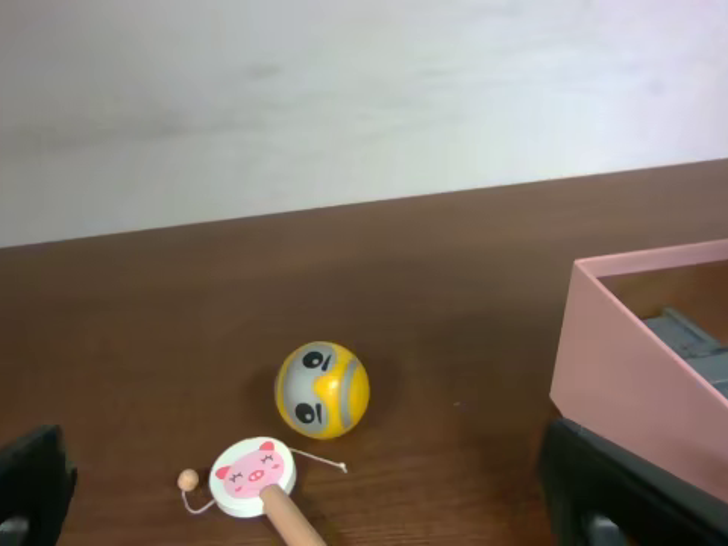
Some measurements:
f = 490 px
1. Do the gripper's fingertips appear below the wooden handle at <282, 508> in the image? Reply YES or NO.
NO
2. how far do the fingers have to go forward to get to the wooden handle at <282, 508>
0.107 m
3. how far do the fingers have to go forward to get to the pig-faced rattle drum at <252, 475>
0.131 m
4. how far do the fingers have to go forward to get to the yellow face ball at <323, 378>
0.156 m
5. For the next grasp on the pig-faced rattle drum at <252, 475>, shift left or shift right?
left
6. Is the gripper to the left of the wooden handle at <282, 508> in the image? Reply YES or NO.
NO
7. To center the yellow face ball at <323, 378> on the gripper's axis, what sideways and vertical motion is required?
right: 0.008 m, down: 0.105 m
